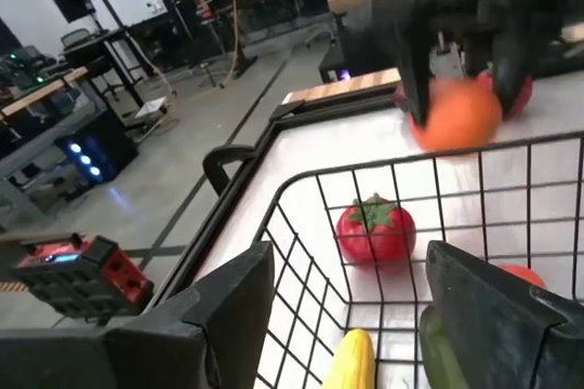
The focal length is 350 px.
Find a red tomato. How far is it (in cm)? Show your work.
Location: (387, 217)
Endpoints: (336, 230), (415, 225)
Apparent size = sqrt((415 - 336)^2 + (230 - 225)^2) = 79 px
Actual size: about 6.8 cm
Depth = focal length * actual size / apparent size = 350 * 6.8 / 79 = 30.1 cm
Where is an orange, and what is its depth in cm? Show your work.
Location: (464, 113)
Endpoints: (428, 116), (500, 109)
Apparent size = sqrt((500 - 428)^2 + (116 - 109)^2) = 72 px
Actual size: about 5.2 cm
Depth = focal length * actual size / apparent size = 350 * 5.2 / 72 = 25.3 cm
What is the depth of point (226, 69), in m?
4.304
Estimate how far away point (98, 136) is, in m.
2.948
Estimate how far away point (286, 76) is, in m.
3.711
